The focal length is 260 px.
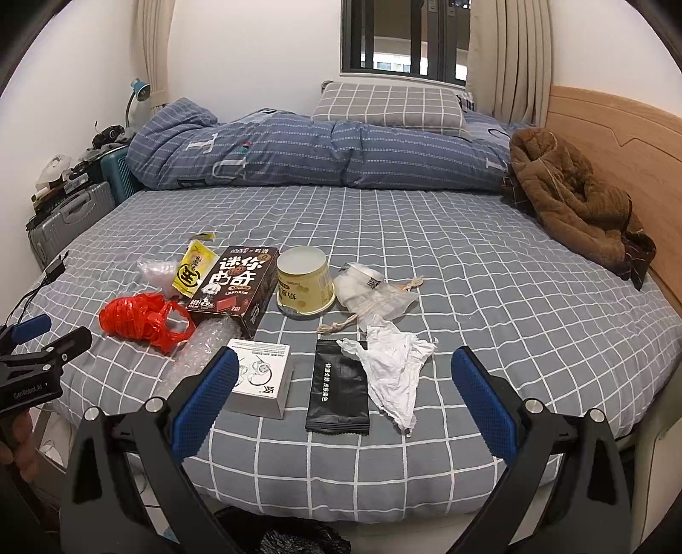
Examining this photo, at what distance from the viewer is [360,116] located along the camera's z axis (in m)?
0.86

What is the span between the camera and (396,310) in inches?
13.25

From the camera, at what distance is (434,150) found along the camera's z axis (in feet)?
2.51

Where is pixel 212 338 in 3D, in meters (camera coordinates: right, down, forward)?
(-0.156, 0.070, 0.270)

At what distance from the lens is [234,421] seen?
0.21 metres

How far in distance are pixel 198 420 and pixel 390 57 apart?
1.80m

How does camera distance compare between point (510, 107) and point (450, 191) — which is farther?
point (510, 107)

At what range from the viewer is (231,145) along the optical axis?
0.78 meters

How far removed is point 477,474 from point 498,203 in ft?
2.91

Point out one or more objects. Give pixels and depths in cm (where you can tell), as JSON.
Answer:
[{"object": "brown coat", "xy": [571, 200]}, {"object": "yellow tub", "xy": [305, 277], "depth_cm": 31.8}, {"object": "black pouch", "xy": [339, 392], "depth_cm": 24.8}, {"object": "folded duvet", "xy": [299, 158], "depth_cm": 77.5}, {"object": "white carton", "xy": [260, 377], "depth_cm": 22.1}]

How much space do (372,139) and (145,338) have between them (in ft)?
2.64

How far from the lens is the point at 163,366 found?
26.0 cm

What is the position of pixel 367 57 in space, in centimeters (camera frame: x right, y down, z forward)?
(11.7, -131.0, 115.3)

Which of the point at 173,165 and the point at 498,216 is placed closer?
the point at 498,216

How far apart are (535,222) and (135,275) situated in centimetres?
109.5

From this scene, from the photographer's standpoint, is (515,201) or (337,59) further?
(337,59)

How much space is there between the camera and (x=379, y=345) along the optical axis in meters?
0.29

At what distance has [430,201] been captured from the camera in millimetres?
762
